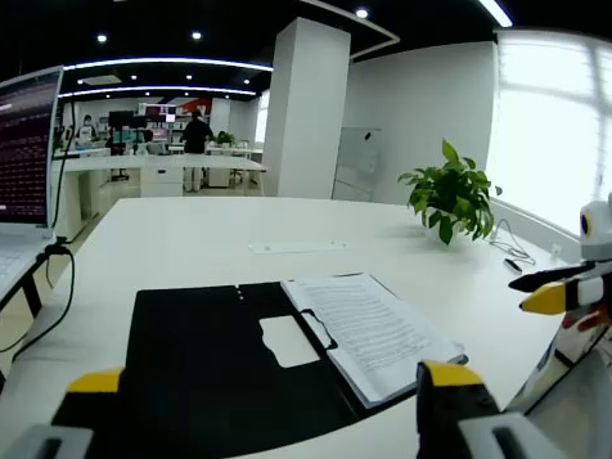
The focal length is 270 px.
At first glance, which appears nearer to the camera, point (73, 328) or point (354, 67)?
point (73, 328)

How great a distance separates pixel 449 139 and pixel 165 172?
2884 millimetres

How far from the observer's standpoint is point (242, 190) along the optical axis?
4.852m

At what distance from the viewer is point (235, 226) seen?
0.793 metres

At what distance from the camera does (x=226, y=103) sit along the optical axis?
6.522 m

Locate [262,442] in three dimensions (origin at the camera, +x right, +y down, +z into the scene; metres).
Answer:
(-0.036, 0.211, 0.204)

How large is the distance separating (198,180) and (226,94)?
3.297 m

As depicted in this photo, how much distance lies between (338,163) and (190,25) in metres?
3.248

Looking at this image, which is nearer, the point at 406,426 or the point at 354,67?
the point at 406,426

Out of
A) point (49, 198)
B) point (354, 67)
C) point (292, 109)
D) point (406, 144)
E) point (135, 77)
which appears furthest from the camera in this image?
point (135, 77)

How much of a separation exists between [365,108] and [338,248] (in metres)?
3.602

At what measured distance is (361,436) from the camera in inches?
8.86

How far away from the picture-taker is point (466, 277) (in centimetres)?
68.7

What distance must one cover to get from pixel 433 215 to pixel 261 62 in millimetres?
5320

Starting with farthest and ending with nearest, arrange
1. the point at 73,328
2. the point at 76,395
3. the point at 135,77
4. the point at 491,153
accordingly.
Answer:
the point at 135,77, the point at 491,153, the point at 73,328, the point at 76,395

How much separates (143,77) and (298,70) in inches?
195.70

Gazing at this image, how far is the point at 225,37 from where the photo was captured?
3643 mm

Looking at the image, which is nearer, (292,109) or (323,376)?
(323,376)

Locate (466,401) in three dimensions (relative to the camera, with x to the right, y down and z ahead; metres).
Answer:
(0.057, 0.057, 0.066)

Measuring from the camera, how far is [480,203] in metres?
0.843

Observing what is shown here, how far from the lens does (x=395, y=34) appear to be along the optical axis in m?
2.716

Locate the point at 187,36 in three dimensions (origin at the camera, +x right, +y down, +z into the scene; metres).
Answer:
(-1.878, -3.340, 3.409)

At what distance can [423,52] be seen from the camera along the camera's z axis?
8.786ft
